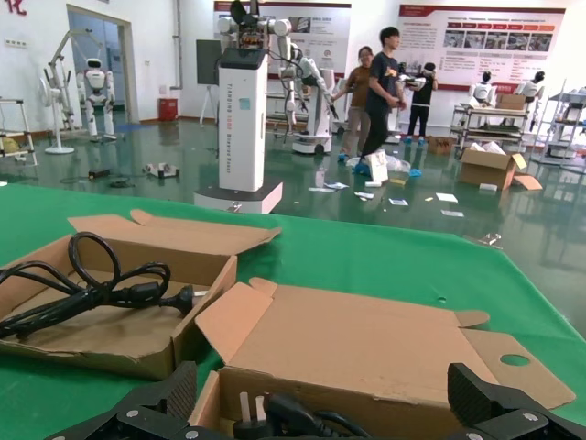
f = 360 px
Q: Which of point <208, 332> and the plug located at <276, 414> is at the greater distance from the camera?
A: point <208, 332>
